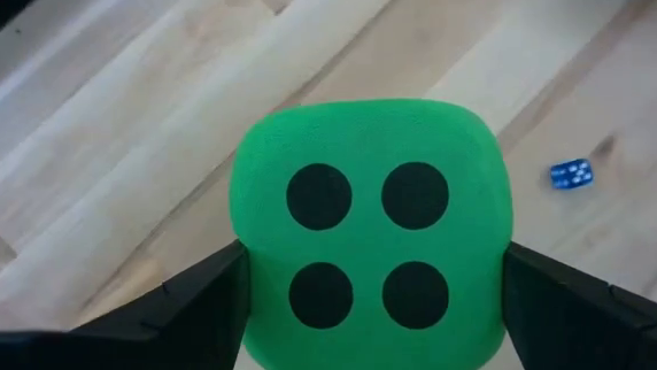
What's the z-distance of the point at 294,332 from the camera? A rough figure will do. Use a full sentence. Answer: The depth at the point at 294,332 is 10 centimetres.
The point at 417,228 is how far from the camera? A rough figure will do. Use a full sentence. Answer: The point at 417,228 sits 9 centimetres from the camera.
Depth of the point at 379,86 from the viewer? A rough figure will do. Use a full sentence. Answer: The point at 379,86 lies at roughly 20 centimetres from the camera.
Say whether the point at 457,291 is located less than 6 centimetres from the camera that shot this. Answer: no
Which of the point at 242,98 and the point at 355,108 is the camera farther from? Use a full sentence. Answer: Seen from the camera, of the point at 242,98 and the point at 355,108 the further one is the point at 242,98.
